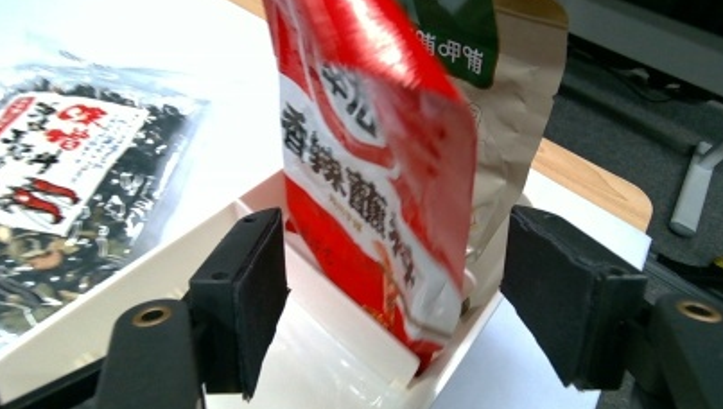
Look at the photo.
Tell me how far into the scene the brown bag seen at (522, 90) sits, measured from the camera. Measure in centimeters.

I'd say 14.6 centimeters.

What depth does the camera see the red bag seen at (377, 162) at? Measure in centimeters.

The depth is 13.7 centimeters.

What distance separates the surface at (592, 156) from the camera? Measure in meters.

Approximately 1.397 meters.

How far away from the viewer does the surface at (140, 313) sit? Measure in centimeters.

I'd estimate 6.5 centimeters.

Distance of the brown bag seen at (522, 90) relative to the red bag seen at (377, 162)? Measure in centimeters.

Approximately 6.2 centimeters.

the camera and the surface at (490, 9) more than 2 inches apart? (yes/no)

yes

